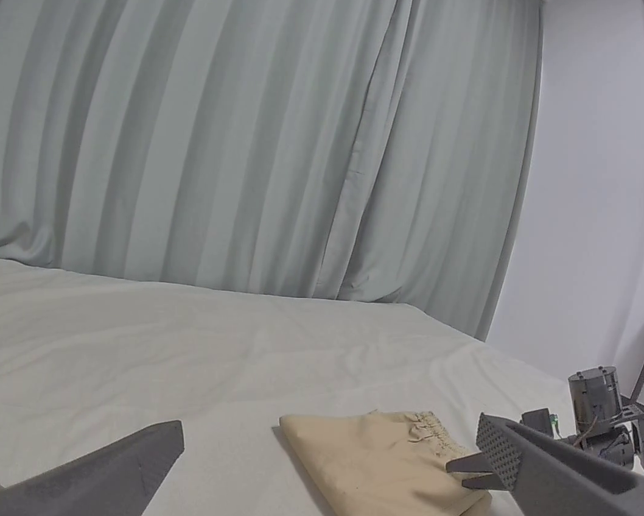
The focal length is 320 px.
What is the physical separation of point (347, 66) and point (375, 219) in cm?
67.3

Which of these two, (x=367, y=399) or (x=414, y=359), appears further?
(x=414, y=359)

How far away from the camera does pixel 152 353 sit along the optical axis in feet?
1.84

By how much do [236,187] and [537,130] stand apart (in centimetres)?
206.8

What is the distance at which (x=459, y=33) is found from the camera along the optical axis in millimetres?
1404

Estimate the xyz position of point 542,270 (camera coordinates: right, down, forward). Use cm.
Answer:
(142.5, 7.5, 179.2)

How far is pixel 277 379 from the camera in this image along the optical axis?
0.60 m

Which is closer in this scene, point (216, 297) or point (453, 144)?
point (216, 297)

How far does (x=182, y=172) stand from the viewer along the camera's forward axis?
1.01 meters

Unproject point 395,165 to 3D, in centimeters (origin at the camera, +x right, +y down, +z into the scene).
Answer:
(33.6, -42.4, 139.4)

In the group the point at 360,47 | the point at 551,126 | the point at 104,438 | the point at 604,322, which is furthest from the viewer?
the point at 551,126

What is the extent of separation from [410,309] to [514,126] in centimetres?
136.8

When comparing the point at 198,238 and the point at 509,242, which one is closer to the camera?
the point at 198,238

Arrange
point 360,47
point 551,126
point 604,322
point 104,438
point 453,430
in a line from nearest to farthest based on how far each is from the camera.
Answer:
1. point 104,438
2. point 453,430
3. point 360,47
4. point 604,322
5. point 551,126

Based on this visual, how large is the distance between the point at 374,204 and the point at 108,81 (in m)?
1.14

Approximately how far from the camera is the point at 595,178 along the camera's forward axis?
5.172ft

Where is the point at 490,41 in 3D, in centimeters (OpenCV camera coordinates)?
(100.2, -130.1, 152.6)

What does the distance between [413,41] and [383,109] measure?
39.9 centimetres

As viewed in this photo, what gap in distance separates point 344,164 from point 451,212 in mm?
690

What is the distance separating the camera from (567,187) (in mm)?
1700

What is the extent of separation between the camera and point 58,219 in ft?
2.72

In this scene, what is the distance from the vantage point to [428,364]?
0.86m

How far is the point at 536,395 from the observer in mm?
758
